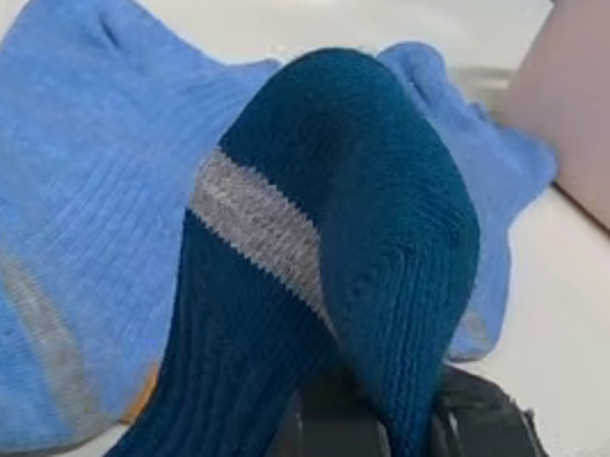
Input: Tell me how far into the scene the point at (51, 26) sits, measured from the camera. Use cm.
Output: About 29.8 centimeters
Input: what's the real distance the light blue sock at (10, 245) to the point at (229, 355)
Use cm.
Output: About 10.4 centimeters
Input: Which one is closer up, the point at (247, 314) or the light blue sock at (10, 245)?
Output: The point at (247, 314)
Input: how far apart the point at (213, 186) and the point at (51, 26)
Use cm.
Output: About 21.0 centimeters
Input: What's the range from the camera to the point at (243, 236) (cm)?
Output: About 10.6 centimeters
